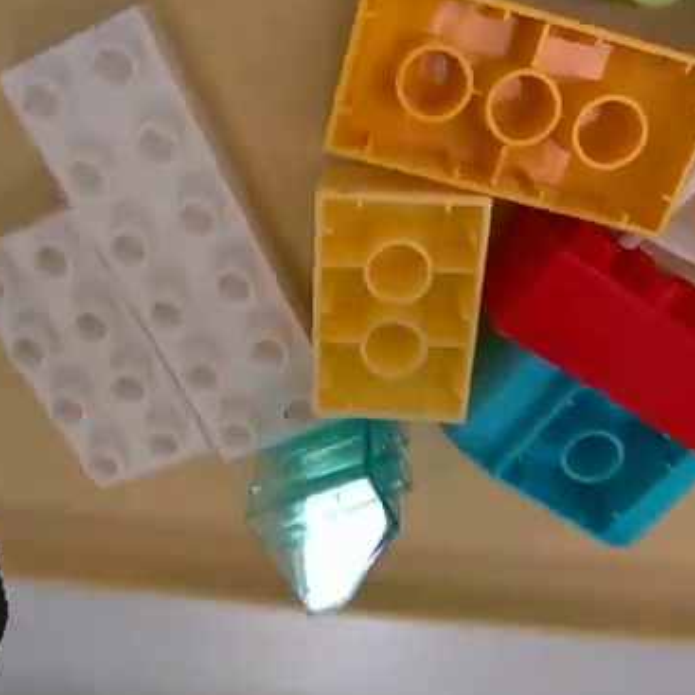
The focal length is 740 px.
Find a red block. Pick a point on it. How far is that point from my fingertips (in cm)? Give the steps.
Where the fingertips would meet: at (357, 572), depth: about 9.5 cm
Red block: at (591, 305), depth: about 14.1 cm
Ahead = object depth - fingertip depth = 14.1 - 9.5 = 4.6 cm
Right of the fingertips: about 4.5 cm
Down from the fingertips: about -3.4 cm
Total distance = sqrt(ahead^2 + right^2 + down^2) = sqrt(4.6^2 + 4.5^2 + (-3.4)^2) = 7.3 cm
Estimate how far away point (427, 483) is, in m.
0.195
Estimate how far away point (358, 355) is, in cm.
15.9
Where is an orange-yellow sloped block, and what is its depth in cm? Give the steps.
Pixel: (470, 89)
Opposite edges: (500, 198), (550, 16)
Apparent span = sqrt((550 - 500)^2 + (198 - 16)^2) = 189 px
Physical span: about 3.2 cm
Depth = focal length * physical span / apparent span = 740 * 3.2 / 189 = 12.5 cm
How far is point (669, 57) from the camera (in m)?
0.128
